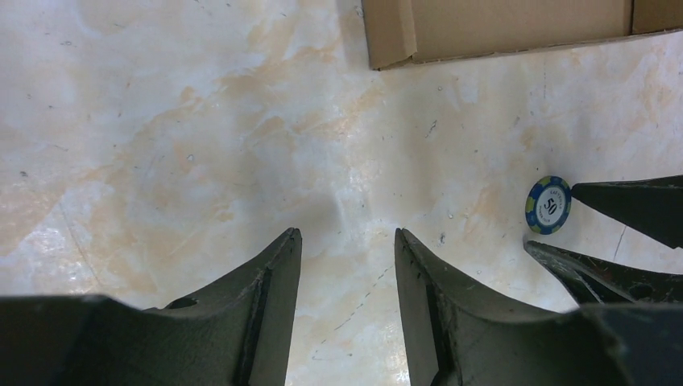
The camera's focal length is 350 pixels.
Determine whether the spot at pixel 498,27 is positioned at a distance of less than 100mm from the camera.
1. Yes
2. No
2
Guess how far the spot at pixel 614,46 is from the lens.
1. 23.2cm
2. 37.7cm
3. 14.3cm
1
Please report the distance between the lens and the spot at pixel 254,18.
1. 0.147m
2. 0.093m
1
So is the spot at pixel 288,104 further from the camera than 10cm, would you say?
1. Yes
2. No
1
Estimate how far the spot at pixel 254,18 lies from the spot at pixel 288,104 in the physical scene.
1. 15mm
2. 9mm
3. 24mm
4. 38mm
4
